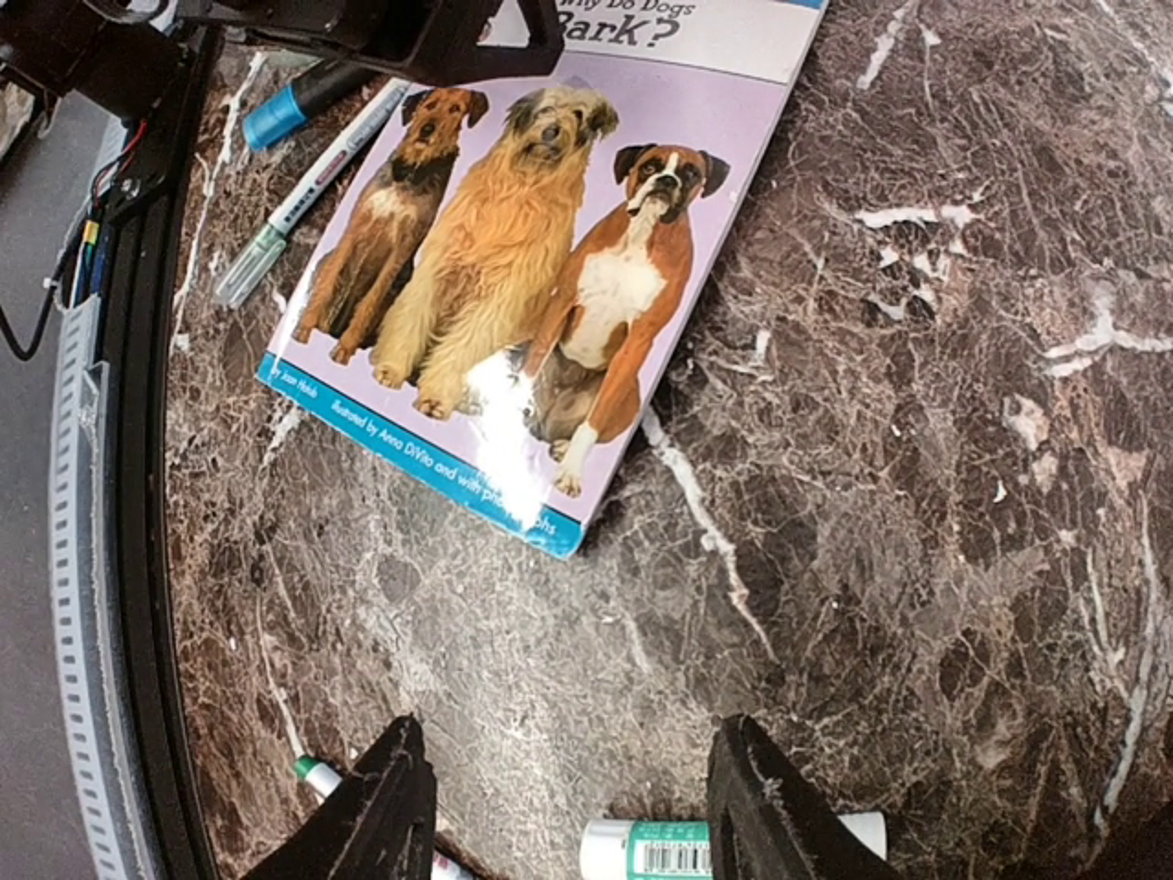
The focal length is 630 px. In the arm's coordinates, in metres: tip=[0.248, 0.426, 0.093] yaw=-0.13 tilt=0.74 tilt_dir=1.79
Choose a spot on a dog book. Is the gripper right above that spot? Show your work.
Dog book: pixel (497, 257)
Where the gripper would land: (657, 687)
Offset right in the picture ≈ -0.045 m
Offset up in the picture ≈ 0.132 m
Picture right, in the arm's axes = (cos(yaw), sin(yaw)) = (cos(-0.13), sin(-0.13)) = (0.992, -0.130)
Picture up, in the arm's axes = (-sin(yaw), cos(yaw)) = (0.130, 0.992)
Move = offset right × picture right + offset up × picture up = -0.045 × (0.992, -0.130) + 0.132 × (0.130, 0.992) = (-0.027, 0.137) m
Target = tip + move = (0.248, 0.426) + (-0.027, 0.137) = (0.221, 0.563) m
Distance to move = √((-0.027)² + 0.137²) = 0.140 m
Lined up (within 0.02 m)? 0.140 ≥ 0.02, so no
